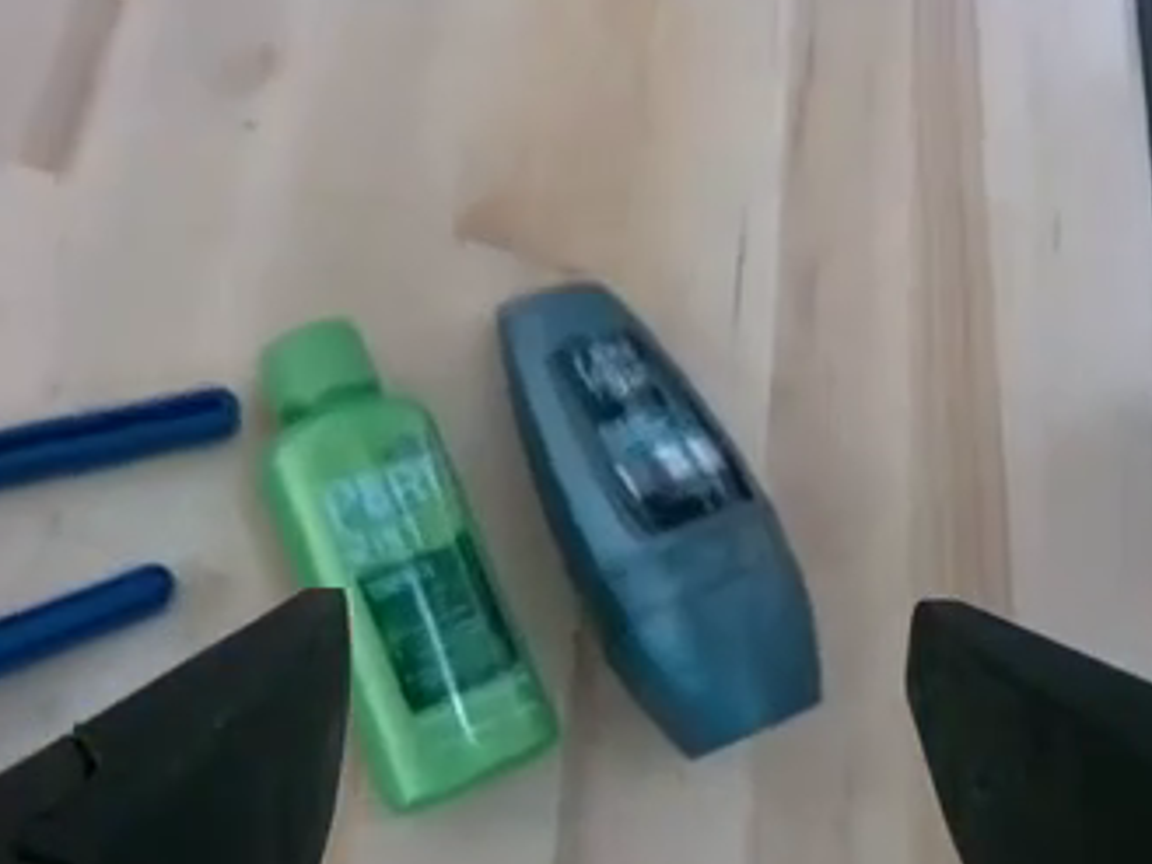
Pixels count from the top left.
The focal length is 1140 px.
<question>Which side edge of the frame is the green tube farthest from: right or left?</question>
<answer>right</answer>
<question>Would choosing the green tube be an error if the request was for whichever of the green tube and the grey roll-on bottle seen at (656, 508) is further right in the image?</question>
<answer>yes</answer>
